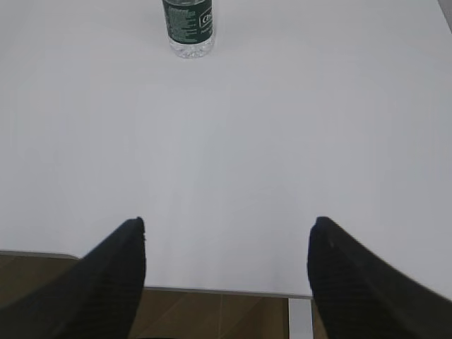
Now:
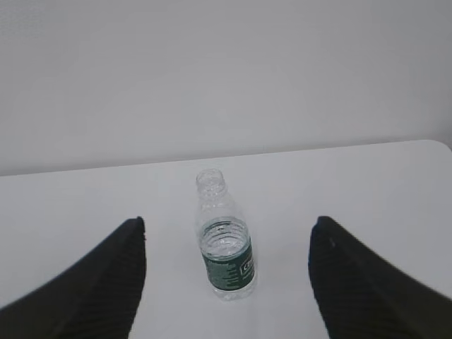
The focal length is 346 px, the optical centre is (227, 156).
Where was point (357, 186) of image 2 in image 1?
out of view
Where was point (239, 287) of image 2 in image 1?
[197, 41]
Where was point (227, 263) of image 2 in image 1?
[187, 9]
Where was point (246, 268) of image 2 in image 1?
[205, 20]
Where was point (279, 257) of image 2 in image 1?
[236, 29]
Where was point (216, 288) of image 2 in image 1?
[174, 41]
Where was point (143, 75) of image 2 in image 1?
out of view
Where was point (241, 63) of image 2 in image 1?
out of view
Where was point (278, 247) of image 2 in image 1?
[237, 21]
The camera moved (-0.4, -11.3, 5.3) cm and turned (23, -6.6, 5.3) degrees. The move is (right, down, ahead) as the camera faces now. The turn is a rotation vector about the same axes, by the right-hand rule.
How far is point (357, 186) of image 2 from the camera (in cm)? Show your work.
Match in image 1: out of view, so can't triangulate
Estimated depth ≈ 55.4 cm
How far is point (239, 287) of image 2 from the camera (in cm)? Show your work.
Match in image 1: (197, 41)
Lens distortion: small
With the camera's turn undone = (197, 41) rotated by (-23, 6.6, -5.3) degrees = (234, 185)
Shift in y = 185 - 287 = -102 px
Pixels from centre = 185 - 156 = 29 px
Depth = (focal length * move down - pixels from centre * move ahead) / shift = (346 * (-11.3) - 29 * 5.3) / (-102) = (-3909.8 - 153.7) / (-102) = -4063.5 / (-102) = 39.8 cm
